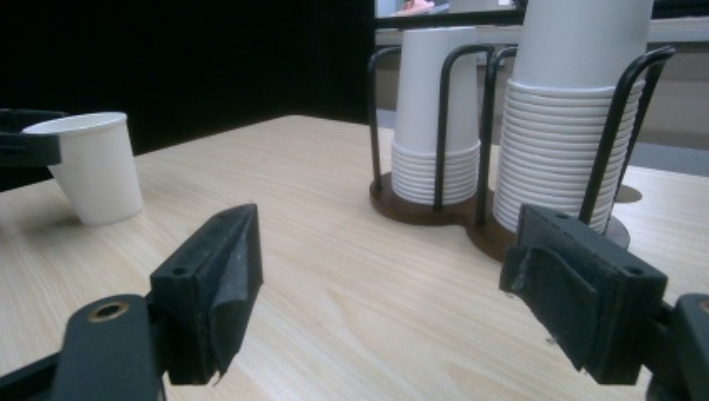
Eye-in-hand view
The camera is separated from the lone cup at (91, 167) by three hundred sixteen millimetres.
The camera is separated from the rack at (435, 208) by two hundred ninety millimetres.
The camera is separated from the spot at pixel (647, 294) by sixty-five millimetres.
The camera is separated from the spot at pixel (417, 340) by one hundred ninety-two millimetres.
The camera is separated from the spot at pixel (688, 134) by one thousand two hundred thirty-one millimetres.
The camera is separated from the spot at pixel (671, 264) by two hundred thirty-three millimetres.
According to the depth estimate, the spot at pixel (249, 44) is nine hundred ninety-nine millimetres from the camera.
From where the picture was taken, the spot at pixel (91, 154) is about three hundred twelve millimetres away.
